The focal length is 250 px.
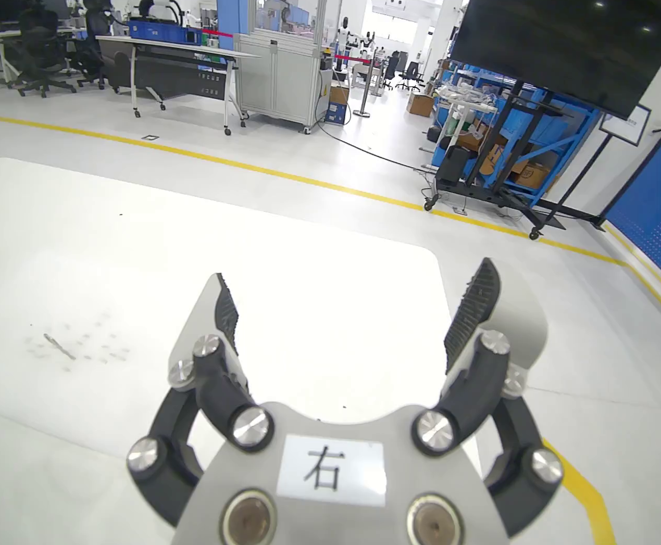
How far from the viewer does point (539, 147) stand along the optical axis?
2103 millimetres

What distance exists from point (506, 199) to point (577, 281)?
877 mm

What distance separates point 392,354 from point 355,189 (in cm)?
198.3

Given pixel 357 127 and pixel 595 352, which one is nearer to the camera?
pixel 595 352

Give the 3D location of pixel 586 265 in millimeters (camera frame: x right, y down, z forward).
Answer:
(2066, -53, 1845)

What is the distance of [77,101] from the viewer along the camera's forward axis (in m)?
2.815

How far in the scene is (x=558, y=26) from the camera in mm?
1237

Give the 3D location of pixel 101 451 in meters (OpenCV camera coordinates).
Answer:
(-0.212, 0.167, 0.213)

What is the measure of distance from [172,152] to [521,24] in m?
2.772

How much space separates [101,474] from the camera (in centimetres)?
20.2

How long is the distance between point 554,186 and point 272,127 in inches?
125.93

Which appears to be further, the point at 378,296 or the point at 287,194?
the point at 287,194

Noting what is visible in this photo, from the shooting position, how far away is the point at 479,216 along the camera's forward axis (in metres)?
2.092

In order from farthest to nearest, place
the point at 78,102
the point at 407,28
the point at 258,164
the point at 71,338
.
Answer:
1. the point at 407,28
2. the point at 78,102
3. the point at 258,164
4. the point at 71,338

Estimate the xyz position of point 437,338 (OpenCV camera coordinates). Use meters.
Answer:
(0.157, 0.096, 0.359)

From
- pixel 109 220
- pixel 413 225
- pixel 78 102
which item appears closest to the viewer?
pixel 109 220

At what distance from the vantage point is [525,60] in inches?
54.85

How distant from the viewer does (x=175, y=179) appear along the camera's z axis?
1840mm

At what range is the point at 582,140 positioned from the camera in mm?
1998

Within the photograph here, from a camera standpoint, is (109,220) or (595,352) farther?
(595,352)

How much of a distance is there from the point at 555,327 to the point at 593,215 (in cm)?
217.7

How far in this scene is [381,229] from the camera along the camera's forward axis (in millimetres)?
1760

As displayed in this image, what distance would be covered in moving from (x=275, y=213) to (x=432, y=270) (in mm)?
1441
